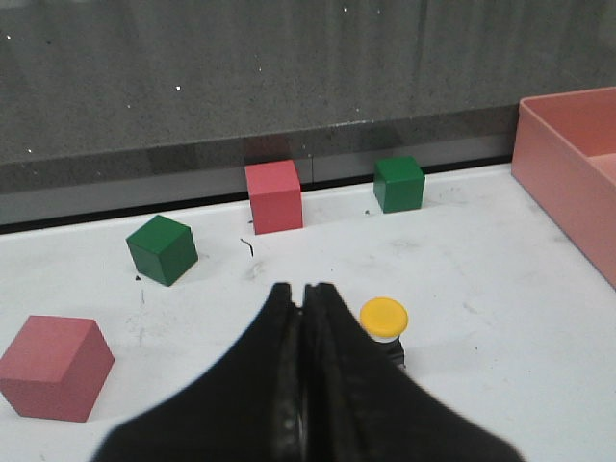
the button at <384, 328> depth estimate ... 364 millimeters
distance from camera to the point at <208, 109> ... 612 millimeters
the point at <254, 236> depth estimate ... 563 millimeters
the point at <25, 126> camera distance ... 590 millimeters
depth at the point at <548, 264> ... 509 millimeters
